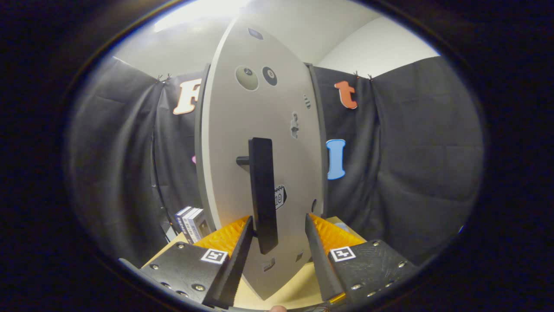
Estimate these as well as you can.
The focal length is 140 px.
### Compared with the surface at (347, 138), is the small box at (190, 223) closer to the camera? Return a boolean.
True

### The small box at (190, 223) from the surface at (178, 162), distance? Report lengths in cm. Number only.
51.6

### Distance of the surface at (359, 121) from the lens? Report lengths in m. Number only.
1.057

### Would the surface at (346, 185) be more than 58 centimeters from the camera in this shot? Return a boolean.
True

